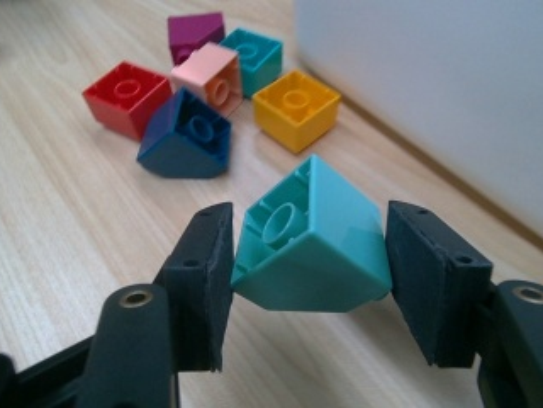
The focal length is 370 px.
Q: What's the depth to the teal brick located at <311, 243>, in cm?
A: 8.1
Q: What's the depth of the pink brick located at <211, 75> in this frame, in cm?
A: 17.9
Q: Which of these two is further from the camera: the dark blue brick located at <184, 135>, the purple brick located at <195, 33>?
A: purple brick
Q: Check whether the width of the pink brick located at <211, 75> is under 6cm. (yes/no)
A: yes
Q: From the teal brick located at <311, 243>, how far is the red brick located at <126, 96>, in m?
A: 0.147
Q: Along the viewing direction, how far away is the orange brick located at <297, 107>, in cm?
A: 18.0
